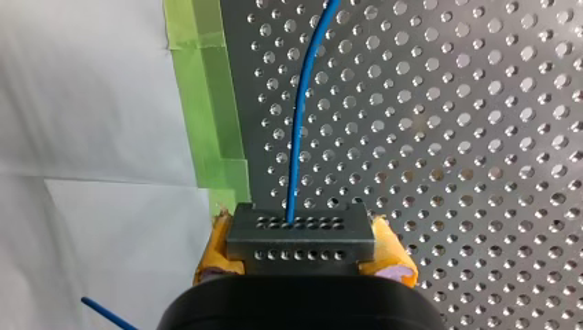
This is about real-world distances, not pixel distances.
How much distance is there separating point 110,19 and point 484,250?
1.180 feet

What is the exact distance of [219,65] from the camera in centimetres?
33.8

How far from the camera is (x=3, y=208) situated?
0.475m

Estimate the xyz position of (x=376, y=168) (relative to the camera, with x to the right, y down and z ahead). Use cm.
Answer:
(6.5, -0.6, 32.3)

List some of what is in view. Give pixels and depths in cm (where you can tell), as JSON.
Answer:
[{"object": "blue cable", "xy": [300, 117]}, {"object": "dark grey connector", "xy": [300, 233], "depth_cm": 11.6}]

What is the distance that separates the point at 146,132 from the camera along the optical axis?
37.6 cm

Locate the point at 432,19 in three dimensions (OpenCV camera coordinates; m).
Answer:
(0.095, -0.107, 0.284)

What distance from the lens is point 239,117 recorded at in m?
0.345

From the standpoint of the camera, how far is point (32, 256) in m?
0.487

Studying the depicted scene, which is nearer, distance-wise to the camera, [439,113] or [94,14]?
[439,113]

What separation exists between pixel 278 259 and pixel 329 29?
0.232 metres

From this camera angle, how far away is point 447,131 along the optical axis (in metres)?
0.304

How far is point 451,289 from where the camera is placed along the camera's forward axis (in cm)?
33.1

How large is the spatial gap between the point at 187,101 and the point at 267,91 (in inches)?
2.89

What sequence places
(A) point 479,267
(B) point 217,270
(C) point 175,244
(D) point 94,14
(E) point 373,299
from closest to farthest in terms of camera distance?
(E) point 373,299 → (B) point 217,270 → (A) point 479,267 → (D) point 94,14 → (C) point 175,244

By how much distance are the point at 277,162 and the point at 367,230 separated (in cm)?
23.2

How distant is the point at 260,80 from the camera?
0.331 meters

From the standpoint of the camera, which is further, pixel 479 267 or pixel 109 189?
pixel 109 189
